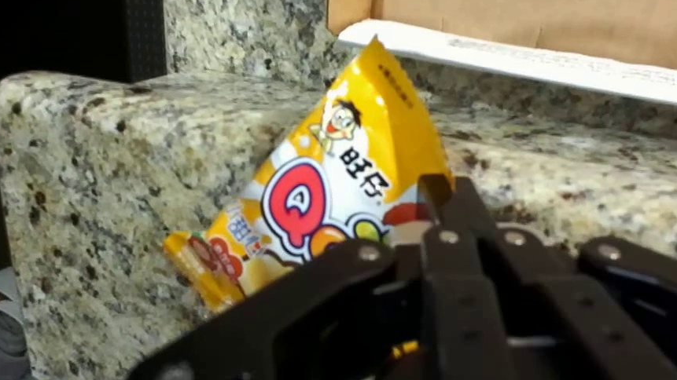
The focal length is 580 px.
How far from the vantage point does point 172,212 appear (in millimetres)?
225

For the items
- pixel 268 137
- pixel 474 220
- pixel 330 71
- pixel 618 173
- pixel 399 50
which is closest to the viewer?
pixel 474 220

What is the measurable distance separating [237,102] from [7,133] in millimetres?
108

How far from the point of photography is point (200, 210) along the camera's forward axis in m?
0.219

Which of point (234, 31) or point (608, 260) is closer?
point (608, 260)

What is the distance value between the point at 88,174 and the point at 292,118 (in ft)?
0.315

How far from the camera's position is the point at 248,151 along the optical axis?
0.200 meters

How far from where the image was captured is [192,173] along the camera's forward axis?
21.4cm

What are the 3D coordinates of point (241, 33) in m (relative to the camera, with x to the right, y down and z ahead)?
(-0.054, -0.088, 0.321)

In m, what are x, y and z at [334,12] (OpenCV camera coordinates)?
(-0.002, -0.079, 0.254)

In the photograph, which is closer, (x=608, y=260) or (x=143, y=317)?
(x=608, y=260)

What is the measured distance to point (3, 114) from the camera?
254 mm

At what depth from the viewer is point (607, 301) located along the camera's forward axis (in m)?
0.100

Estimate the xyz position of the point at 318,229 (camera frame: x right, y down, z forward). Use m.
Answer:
(-0.006, 0.012, 0.170)

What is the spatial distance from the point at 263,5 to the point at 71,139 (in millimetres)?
128

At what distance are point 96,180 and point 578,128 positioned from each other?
8.10 inches

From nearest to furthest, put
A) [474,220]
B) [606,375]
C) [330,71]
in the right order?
[606,375], [474,220], [330,71]

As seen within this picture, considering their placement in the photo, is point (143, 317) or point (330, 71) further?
point (330, 71)

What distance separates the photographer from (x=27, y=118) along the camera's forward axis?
0.246 metres

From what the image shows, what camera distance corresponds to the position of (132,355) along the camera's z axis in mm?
266

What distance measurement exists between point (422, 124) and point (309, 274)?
7.0 centimetres

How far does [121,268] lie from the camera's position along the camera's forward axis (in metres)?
0.249

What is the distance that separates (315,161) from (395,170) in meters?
0.025
